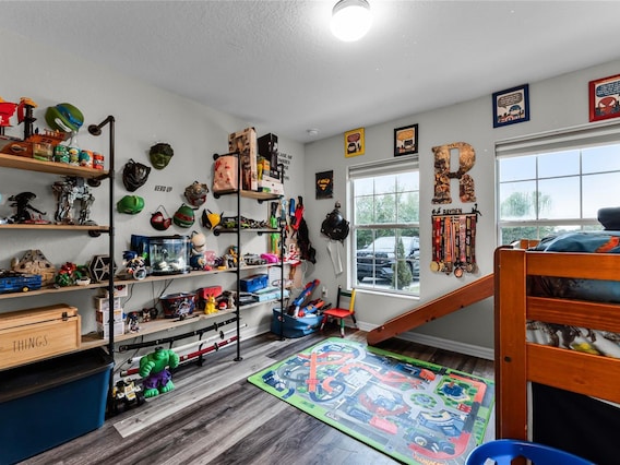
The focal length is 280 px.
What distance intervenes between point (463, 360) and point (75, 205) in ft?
11.8

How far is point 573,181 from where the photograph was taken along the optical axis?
2413 millimetres

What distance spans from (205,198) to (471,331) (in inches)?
121

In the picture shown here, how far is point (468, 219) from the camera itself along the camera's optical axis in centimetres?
280

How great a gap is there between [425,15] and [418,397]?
8.53 ft

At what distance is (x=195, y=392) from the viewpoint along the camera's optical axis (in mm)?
2186

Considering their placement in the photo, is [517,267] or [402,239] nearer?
[517,267]

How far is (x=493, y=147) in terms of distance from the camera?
2674 mm

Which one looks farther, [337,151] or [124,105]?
[337,151]

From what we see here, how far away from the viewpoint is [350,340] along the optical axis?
10.6ft

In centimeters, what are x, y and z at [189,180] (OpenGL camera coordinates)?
(-122, 53, -283)

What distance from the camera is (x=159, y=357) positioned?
225 centimetres

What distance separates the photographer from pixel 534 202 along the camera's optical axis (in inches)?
102

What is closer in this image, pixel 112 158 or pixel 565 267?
pixel 565 267

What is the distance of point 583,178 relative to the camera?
2.37 metres

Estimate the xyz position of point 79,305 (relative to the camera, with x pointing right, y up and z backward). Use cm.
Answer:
(-173, -54, -210)

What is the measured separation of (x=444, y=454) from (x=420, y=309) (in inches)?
53.0

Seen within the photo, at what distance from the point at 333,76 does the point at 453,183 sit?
5.41 feet

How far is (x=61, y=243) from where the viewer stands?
80.4 inches

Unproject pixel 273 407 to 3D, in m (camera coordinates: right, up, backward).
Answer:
(-0.26, -1.26, -1.98)

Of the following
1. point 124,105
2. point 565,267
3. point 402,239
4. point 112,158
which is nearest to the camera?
point 565,267

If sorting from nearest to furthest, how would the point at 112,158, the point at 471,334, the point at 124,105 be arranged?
the point at 112,158, the point at 124,105, the point at 471,334

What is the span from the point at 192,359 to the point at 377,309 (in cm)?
215
